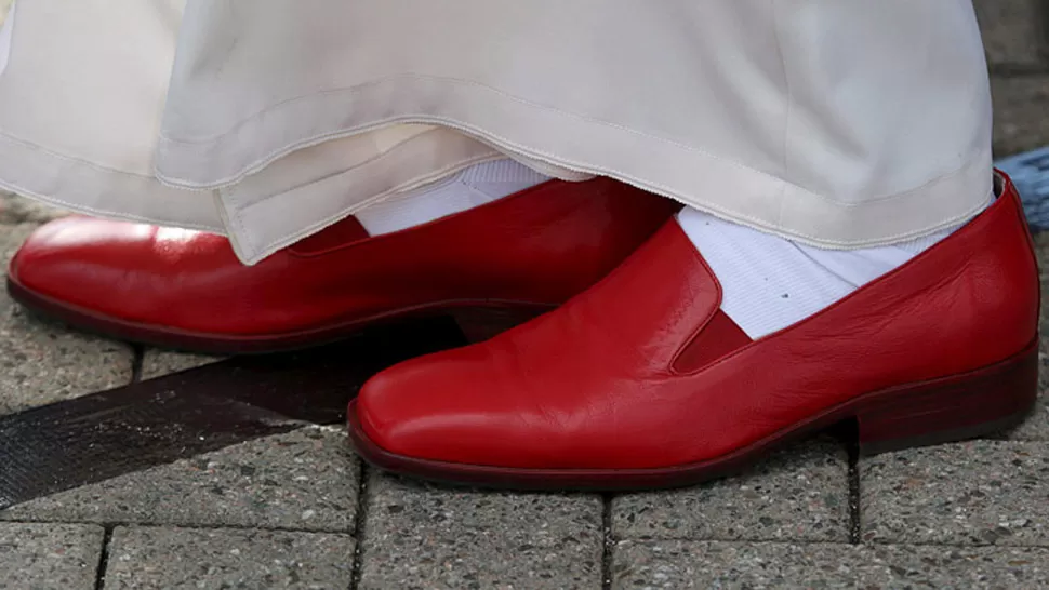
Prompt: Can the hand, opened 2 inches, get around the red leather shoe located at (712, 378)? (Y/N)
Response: N

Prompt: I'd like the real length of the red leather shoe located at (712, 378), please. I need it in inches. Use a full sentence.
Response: At full length, the red leather shoe located at (712, 378) measures close to 11.3 inches.

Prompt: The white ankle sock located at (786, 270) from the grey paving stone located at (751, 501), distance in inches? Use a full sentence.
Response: The 3D distance between the white ankle sock located at (786, 270) and the grey paving stone located at (751, 501) comes to 3.9 inches.

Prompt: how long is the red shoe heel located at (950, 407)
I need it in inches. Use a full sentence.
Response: Tip to tip, the red shoe heel located at (950, 407) measures about 3.1 inches.

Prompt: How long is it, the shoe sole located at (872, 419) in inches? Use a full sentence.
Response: The physical length of the shoe sole located at (872, 419) comes to roughly 11.2 inches.

